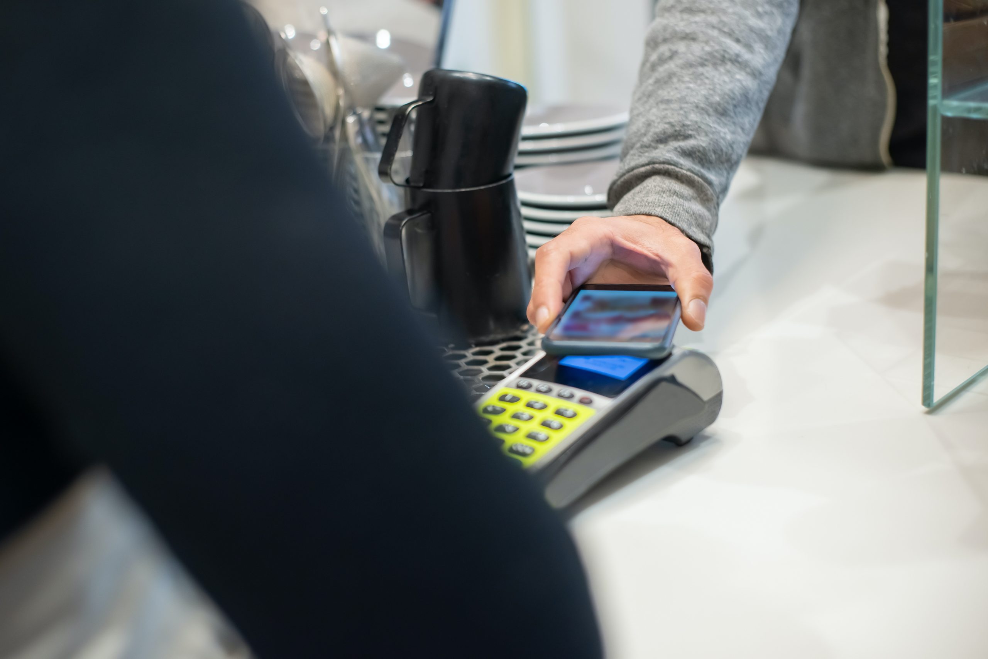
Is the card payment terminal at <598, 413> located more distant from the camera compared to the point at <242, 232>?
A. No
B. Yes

B

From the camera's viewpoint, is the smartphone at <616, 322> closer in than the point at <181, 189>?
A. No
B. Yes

A

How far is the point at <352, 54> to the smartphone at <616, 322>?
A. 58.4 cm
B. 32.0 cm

B

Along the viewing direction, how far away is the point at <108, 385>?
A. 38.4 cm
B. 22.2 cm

A

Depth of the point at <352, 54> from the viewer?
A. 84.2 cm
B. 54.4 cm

A

